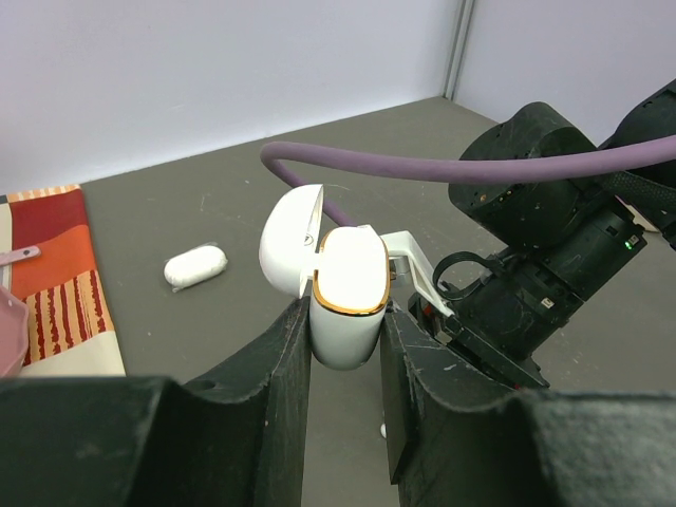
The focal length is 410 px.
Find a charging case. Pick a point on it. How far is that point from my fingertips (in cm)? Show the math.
Where the fingertips would meet: at (346, 307), depth ≈ 14.9 cm
Charging case: at (349, 269), depth ≈ 12.5 cm
Ahead = object depth − fingertip depth = 12.5 − 14.9 = -2.4 cm
Right of the fingertips ≈ 0.1 cm
Down from the fingertips ≈ -1.4 cm
Total distance = √(ahead² + right² + down²) = √((-2.4)² + 0.1² + (-1.4)²) = 2.8 cm
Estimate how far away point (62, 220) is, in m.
0.511
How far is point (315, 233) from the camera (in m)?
0.142
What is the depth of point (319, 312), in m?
0.116
